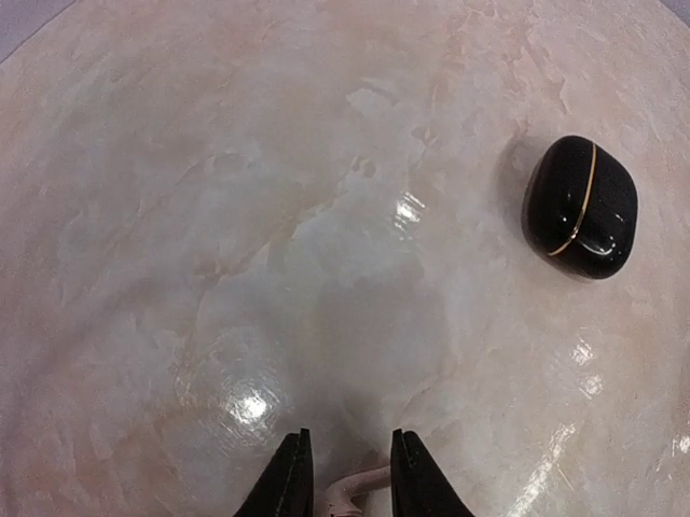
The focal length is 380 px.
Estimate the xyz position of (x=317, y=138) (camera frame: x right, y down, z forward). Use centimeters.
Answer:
(-1.0, -4.4, 13.4)

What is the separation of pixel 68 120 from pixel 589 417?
24.3 cm

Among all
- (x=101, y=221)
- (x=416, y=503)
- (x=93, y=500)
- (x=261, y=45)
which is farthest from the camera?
(x=261, y=45)

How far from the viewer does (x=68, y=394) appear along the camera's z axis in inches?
3.85

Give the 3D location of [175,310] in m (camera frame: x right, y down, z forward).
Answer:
(-0.054, 0.016, 0.111)

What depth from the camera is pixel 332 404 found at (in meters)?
0.11

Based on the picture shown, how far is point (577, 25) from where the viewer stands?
18.4 cm

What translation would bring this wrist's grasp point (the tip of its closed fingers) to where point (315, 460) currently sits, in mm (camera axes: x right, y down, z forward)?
(-10, 8, 7)

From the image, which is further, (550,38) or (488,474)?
(550,38)

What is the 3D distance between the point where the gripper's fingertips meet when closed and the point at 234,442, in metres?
0.04

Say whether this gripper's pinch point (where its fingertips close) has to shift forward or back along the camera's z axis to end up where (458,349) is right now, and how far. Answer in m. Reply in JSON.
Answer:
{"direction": "forward", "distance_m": 0.020}

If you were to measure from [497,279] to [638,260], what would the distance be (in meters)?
0.08

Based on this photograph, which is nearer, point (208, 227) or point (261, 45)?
point (208, 227)

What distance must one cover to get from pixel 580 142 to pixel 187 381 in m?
0.16

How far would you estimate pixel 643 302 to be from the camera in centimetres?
12.6

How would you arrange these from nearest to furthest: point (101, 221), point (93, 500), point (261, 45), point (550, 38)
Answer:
point (93, 500) < point (101, 221) < point (261, 45) < point (550, 38)

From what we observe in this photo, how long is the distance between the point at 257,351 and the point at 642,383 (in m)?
0.15

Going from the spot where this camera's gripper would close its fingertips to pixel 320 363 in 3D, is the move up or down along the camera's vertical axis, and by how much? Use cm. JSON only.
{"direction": "up", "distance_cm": 2.0}

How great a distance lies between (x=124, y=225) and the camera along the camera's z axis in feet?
0.39

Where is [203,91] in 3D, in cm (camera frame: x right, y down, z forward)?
(-5.8, -6.8, 13.7)

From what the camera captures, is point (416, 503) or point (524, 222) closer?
point (416, 503)

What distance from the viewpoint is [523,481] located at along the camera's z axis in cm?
10.2

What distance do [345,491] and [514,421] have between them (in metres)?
0.06

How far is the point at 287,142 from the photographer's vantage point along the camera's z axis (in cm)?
13.2

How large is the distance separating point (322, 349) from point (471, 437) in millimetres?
55

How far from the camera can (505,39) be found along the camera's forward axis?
16.6 cm

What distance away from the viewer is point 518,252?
127 millimetres
